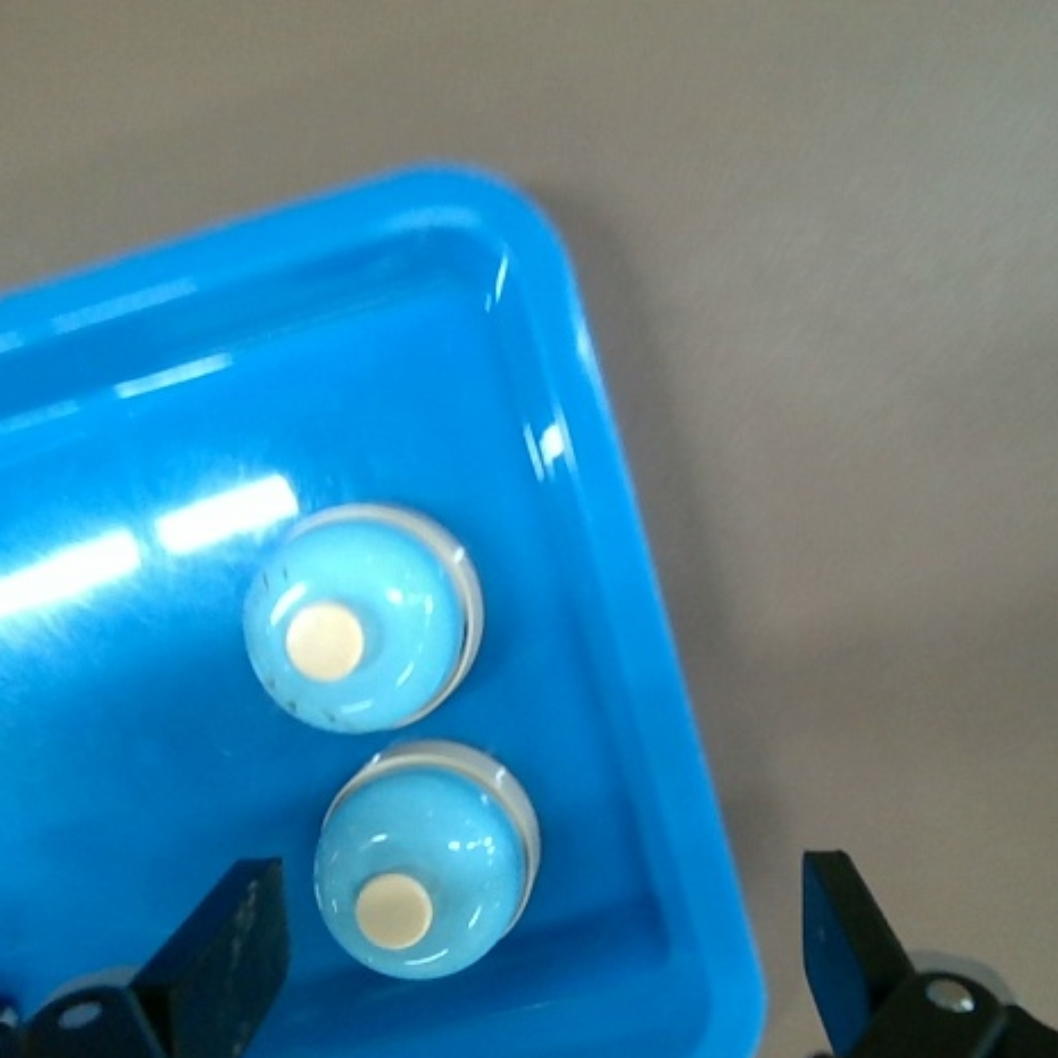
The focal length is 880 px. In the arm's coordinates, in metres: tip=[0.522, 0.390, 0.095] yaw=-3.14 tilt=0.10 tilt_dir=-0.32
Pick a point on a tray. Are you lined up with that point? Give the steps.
Tray: at (98, 442)
Where the gripper would land: (592, 725)
Gap right in the image ≈ -0.145 m
Gap up in the image ≈ 0.085 m
Image right, in the arm's axes = (cos(yaw), sin(yaw)) = (cos(-3.14), sin(-3.14)) = (-1.000, -0.002)
Image up, in the arm's axes = (-sin(yaw), cos(yaw)) = (0.002, -1.000)
Move = gap right * image right + gap up * image up = -0.145 * (-1.000, -0.002) + 0.085 * (0.002, -1.000) = (0.145, -0.085) m
Target = tip + move = (0.522, 0.390) + (0.145, -0.085) = (0.667, 0.305) m
Distance to move = sqrt(0.145^2 + (-0.085)^2) = 0.168 m
Lined up (within 0.02 m)? 0.168 >= 0.02, so no
